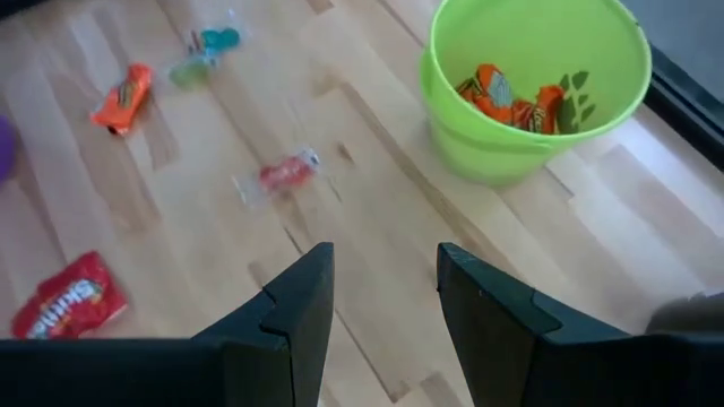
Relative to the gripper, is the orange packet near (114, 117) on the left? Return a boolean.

True

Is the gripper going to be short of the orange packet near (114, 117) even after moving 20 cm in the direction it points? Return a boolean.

True

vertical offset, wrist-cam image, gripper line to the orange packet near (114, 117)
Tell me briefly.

A correction of 0.9 cm up.

